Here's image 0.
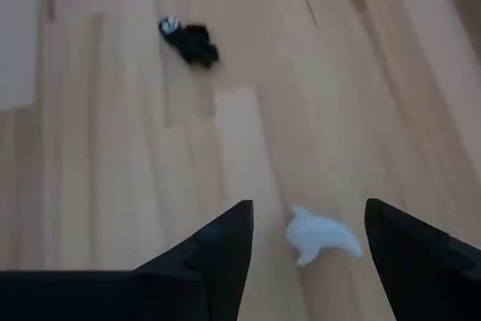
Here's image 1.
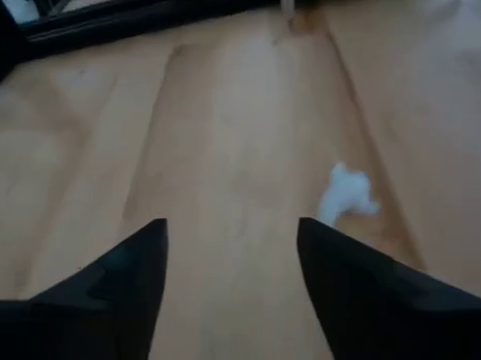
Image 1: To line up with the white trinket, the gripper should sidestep right.
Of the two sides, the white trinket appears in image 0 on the right.
